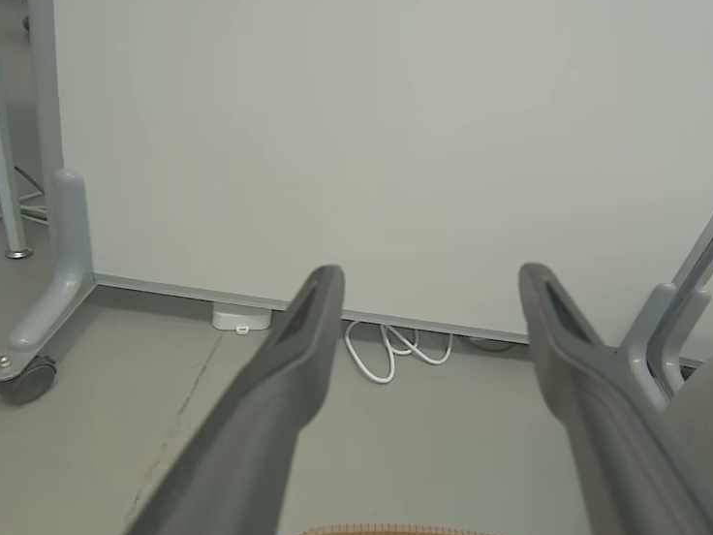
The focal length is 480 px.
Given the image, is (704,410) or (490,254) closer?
(704,410)

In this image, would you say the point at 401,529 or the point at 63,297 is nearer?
the point at 401,529

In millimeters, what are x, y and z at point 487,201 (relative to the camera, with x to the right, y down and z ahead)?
(199, -101, 696)

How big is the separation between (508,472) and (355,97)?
585 mm

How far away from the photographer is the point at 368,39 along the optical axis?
58.5 centimetres

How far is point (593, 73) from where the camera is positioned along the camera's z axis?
582mm

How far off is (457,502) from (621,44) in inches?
25.88

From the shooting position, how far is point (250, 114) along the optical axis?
650 mm

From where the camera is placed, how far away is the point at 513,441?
0.743 m

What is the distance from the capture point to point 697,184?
2.159ft

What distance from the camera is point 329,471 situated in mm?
667

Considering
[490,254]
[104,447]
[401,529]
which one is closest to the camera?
[401,529]

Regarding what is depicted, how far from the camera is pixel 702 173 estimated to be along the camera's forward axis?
2.121 feet

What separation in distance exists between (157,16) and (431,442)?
67.6cm

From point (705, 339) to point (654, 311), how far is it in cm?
16.4

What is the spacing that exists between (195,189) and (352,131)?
0.239 meters

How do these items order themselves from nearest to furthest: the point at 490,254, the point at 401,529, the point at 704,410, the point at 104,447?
the point at 401,529, the point at 704,410, the point at 104,447, the point at 490,254

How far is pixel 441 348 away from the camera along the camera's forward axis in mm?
900

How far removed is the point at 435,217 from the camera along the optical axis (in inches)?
28.29

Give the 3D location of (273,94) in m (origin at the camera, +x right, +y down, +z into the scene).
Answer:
(-0.105, -0.225, 0.632)

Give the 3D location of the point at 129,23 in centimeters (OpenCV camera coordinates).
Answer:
(-26.8, -29.1, 60.0)

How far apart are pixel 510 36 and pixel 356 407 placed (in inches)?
22.84

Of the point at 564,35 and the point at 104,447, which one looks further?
the point at 104,447
